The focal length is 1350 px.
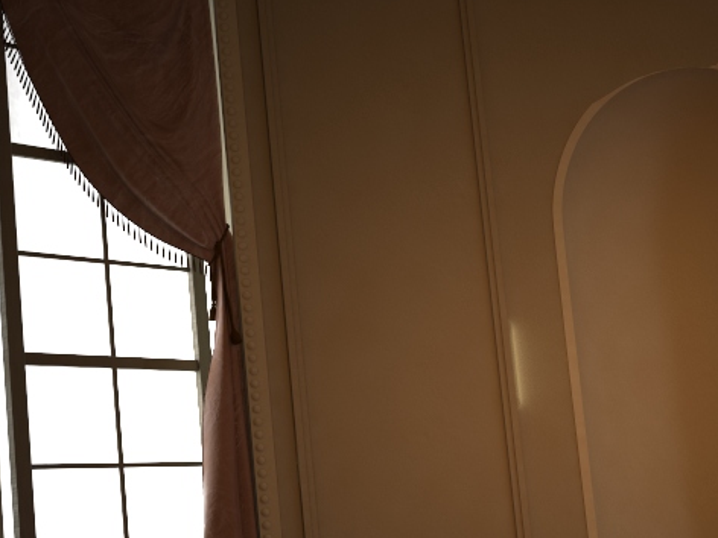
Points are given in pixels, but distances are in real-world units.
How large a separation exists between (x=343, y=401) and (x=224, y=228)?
2.10 ft

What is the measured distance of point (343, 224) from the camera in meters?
4.33

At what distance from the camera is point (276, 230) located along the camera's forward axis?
14.0ft

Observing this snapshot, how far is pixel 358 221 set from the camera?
14.2 feet

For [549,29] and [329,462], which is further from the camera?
[549,29]

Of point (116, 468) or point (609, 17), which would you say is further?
point (609, 17)

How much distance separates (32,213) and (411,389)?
122 centimetres

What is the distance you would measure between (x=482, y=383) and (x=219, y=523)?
0.93 meters

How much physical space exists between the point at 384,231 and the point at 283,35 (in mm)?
696

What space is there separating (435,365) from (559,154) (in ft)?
2.69

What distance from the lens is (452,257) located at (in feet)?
14.3

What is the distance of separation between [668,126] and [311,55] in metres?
1.26

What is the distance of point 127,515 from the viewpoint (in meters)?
4.07

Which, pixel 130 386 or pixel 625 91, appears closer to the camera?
pixel 130 386

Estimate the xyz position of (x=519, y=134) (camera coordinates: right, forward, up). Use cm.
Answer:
(53, 446, 44)

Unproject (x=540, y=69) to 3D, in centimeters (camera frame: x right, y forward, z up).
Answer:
(60, 452, 66)

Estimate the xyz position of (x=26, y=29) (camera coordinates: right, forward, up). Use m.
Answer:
(-0.94, 4.19, 0.68)

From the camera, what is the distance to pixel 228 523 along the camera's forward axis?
3.91m

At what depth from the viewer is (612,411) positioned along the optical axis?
454 cm

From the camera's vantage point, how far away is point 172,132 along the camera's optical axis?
13.9 feet

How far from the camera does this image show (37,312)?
408 cm
